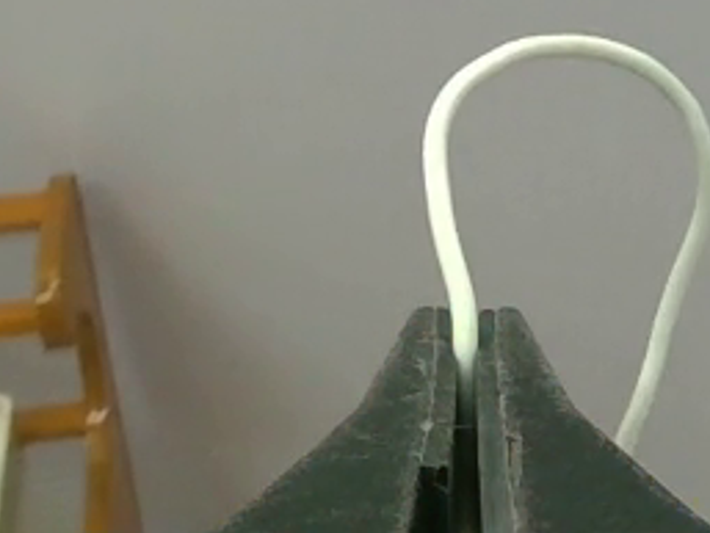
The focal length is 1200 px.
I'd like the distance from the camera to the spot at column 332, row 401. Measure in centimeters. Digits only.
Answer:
65
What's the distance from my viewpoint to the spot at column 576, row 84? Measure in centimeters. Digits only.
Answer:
48
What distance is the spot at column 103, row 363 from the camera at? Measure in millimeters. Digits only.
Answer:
623
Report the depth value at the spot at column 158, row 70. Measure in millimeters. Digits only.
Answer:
556
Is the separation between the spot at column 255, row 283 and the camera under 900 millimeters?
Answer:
yes
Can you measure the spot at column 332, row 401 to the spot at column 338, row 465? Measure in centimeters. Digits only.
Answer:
55
